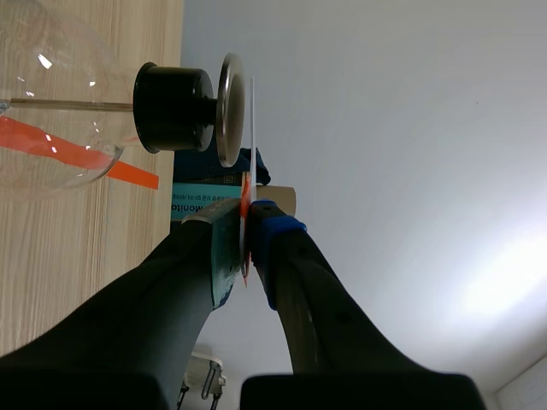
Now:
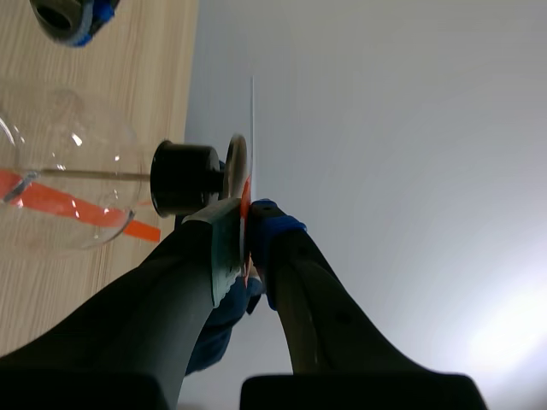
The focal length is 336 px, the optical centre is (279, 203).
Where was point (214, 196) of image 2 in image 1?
[209, 129]
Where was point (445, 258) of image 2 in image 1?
[448, 207]
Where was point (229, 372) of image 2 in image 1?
[233, 315]
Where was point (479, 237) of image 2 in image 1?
[483, 186]
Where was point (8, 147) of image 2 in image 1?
out of view
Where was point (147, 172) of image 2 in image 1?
[129, 101]
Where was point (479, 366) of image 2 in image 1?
[473, 310]
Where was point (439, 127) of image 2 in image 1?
[451, 69]
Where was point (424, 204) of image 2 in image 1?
[430, 152]
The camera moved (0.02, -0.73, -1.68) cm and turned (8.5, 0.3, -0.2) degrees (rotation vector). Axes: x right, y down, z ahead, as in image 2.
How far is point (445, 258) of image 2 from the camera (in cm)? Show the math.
Same point in image 1: (448, 207)
Lens distortion: small
Corrected for the turn = (448, 207) rotated by (-8.5, -0.3, 0.2) degrees = (448, 258)
Disparity in x = 448 - 445 = 3 px, too small to triangulate
Estimated depth ≈ 116.3 cm
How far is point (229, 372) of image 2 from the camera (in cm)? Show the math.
Same point in image 1: (233, 315)
Lens distortion: small
Corrected for the turn = (233, 315) rotated by (-8.5, -0.3, 0.2) degrees = (228, 374)
Disparity in y = 374 - 372 = 2 px, too small to triangulate
Estimated depth ≈ 165.7 cm
